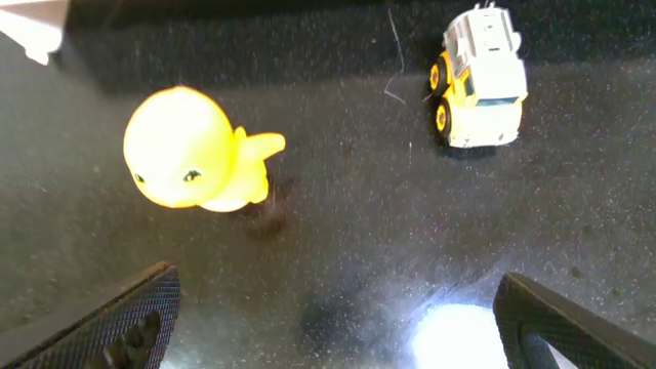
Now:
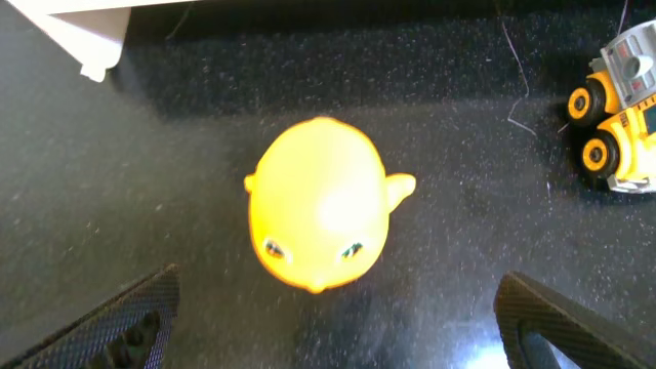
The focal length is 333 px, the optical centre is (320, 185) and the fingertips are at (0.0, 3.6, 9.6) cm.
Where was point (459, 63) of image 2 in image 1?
[350, 44]
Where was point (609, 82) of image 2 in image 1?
[448, 59]
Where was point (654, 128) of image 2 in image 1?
[467, 95]
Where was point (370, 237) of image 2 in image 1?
[205, 167]
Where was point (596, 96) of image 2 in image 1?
[441, 71]
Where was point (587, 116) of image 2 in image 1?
[438, 87]
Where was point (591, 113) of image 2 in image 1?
[440, 84]
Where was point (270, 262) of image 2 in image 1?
[139, 186]
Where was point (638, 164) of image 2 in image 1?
[461, 124]
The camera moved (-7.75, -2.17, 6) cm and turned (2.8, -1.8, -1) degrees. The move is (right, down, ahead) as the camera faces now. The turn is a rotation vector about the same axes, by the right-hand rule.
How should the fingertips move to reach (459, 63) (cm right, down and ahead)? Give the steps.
Match in image 1: (350, 44)
Lens distortion: small
Corrected for the turn = (350, 44) rotated by (-2.8, 1.8, 1) degrees = (362, 63)
Parallax in x = 362 − 459 = -97 px
Pixels from centre = 362 − 320 = 42 px
Depth = (focal length × move right − pixels from centre × move ahead) / parallax = (333 × (-7.75) − 42 × 6) / (-97) = (-2580.75 − 252) / (-97) = -2832.75 / (-97) = 29.2 cm
Right of the camera ≈ 12.3 cm
Down from the camera ≈ -10.8 cm
From the fingertips = (right, down, depth) − fingertips = (12.3, -10.8, 29.2) − (0.0, 3.6, 9.6) = (12.3, -14.4, 19.6) cm
Between the fingers? no
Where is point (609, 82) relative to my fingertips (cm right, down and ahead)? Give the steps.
Match in image 1: (448, 59)
Lens distortion: small
Corrected for the turn = (448, 59) rotated by (-2.8, 1.8, 1) degrees = (460, 78)
Parallax in x = 460 − 609 = -149 px
Pixels from centre = 460 − 320 = 140 px
Depth = (focal length × move right − pixels from centre × move ahead) / parallax = (333 × (-7.75) − 140 × 6) / (-149) = (-2580.75 − 840) / (-149) = -3420.75 / (-149) = 23.0 cm
Right of the camera ≈ 20.2 cm
Down from the camera ≈ -7.2 cm
From the fingertips = (right, down, depth) − fingertips = (20.2, -7.2, 23.0) − (0.0, 3.6, 9.6) = (20.2, -10.8, 13.4) cm
Between the fingers? no
